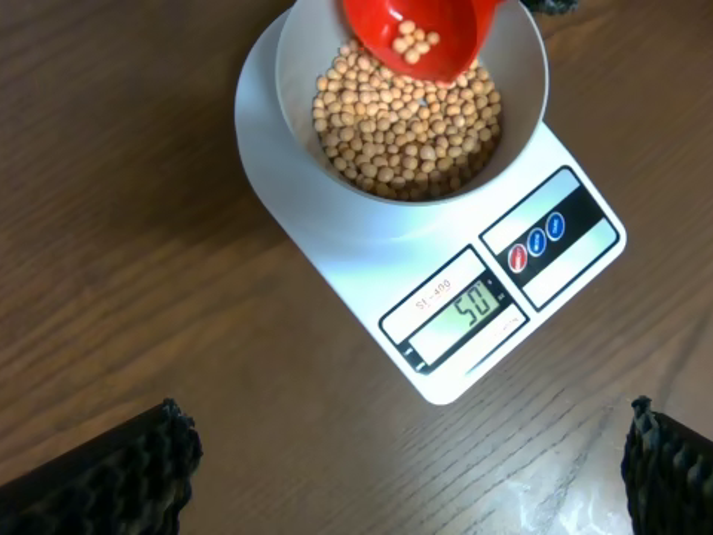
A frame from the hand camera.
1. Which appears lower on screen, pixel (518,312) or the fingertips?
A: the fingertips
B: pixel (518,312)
A: the fingertips
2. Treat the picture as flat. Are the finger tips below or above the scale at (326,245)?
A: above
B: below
B: below
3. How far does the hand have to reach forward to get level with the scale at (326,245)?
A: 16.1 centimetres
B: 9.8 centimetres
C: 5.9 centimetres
A: 16.1 centimetres
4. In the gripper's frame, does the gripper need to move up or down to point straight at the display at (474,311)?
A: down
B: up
A: down
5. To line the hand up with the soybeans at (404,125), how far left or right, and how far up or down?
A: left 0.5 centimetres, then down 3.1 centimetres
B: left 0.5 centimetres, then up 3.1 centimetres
B: left 0.5 centimetres, then up 3.1 centimetres
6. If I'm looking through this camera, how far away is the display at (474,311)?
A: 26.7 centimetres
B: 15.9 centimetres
A: 26.7 centimetres
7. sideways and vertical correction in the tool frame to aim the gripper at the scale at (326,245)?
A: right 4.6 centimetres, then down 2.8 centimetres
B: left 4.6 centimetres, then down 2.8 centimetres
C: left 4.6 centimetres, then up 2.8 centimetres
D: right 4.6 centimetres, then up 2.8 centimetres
B: left 4.6 centimetres, then down 2.8 centimetres
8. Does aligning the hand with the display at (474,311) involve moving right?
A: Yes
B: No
A: Yes
